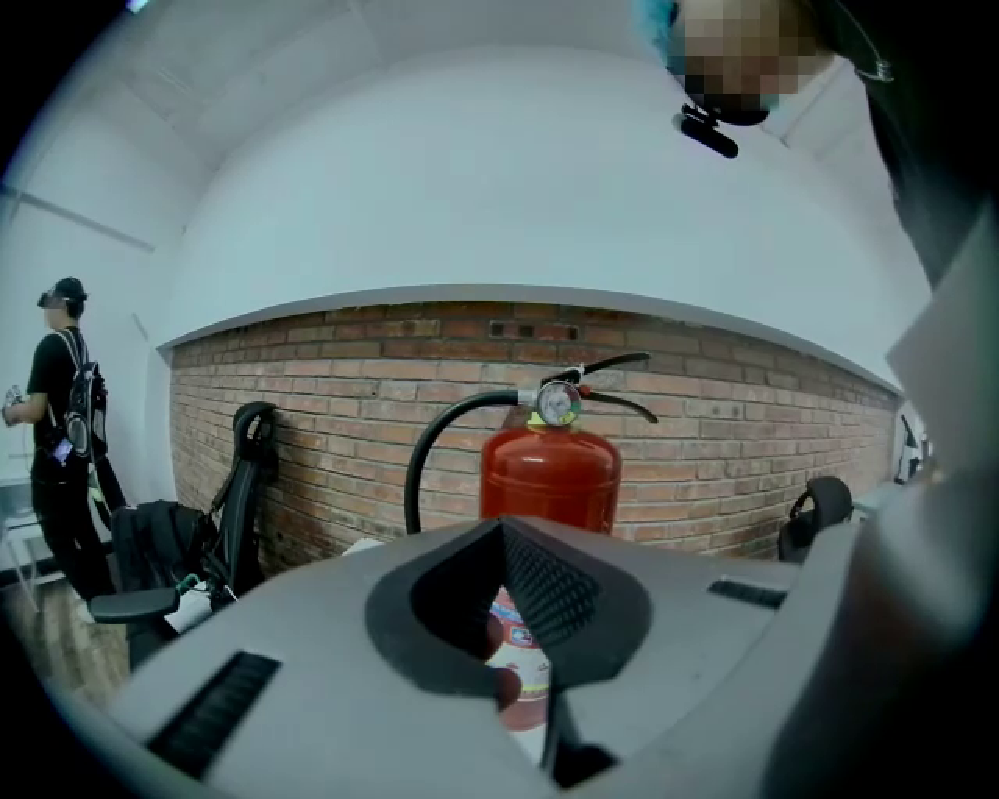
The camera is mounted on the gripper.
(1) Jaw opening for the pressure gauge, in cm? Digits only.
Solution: 3.4
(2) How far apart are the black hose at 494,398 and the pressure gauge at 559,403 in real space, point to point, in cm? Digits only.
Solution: 5.9
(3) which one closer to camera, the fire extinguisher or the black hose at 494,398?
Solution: fire extinguisher
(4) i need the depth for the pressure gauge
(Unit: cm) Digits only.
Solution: 18.6
